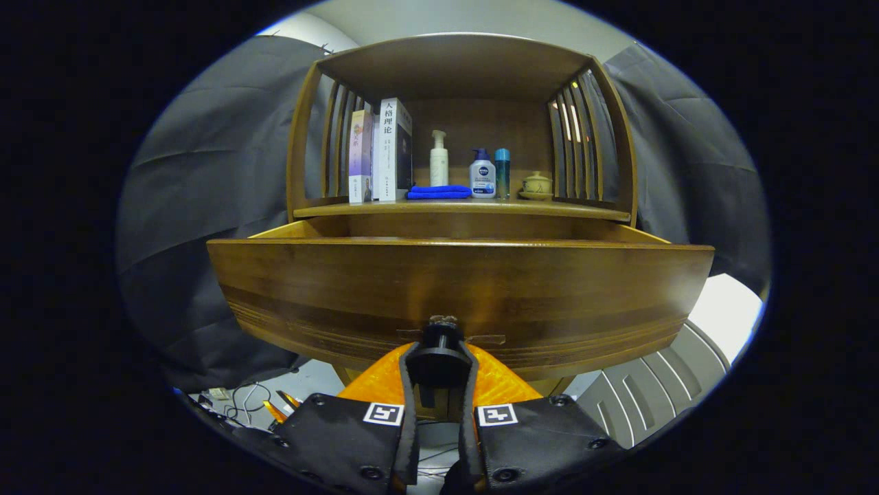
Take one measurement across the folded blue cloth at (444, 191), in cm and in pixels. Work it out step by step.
Actual span ≈ 13.3 cm
Edge pixels: (407, 193), (471, 191)
Apparent span = √((471 - 407)² + (193 - 191)²) = 64 px
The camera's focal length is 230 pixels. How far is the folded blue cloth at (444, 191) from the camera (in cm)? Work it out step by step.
Depth = focal length · actual span / apparent span = 230 · 13.3 / 64 = 47.8 cm
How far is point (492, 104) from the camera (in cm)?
50.3
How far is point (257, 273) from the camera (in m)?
0.155
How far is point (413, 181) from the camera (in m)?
0.589
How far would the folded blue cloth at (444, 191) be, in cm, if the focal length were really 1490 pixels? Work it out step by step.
Depth = focal length · actual span / apparent span = 1490 · 13.3 / 64 = 309.6 cm
